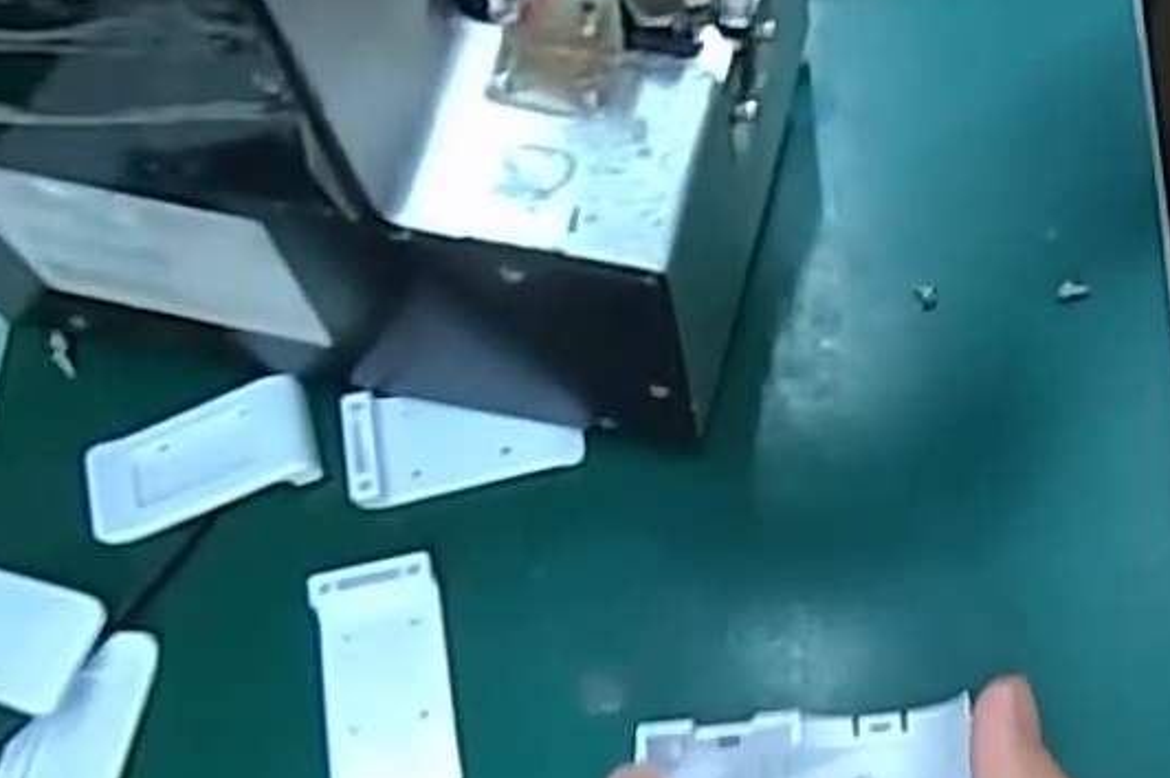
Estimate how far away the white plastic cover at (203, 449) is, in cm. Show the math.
Edge pixels: (87, 496), (313, 422)
Actual size ≈ 5.7 cm
Size in pixels = sqrt((313 - 87)^2 + (496 - 422)^2) = 238 px
Focal length ≈ 1330 px
Depth = focal length * actual size / size in pixels = 1330 * 5.7 / 238 = 31.9 cm
